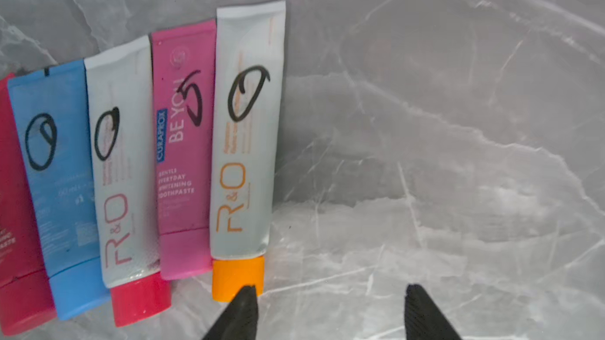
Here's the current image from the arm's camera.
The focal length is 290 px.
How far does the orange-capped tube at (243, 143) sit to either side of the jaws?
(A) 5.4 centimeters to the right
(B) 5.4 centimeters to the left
(B)
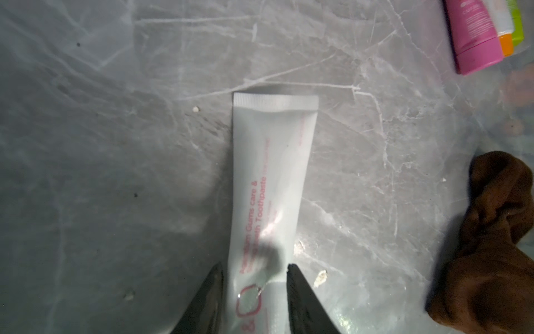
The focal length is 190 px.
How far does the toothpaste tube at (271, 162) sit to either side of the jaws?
0.6 centimeters to the right
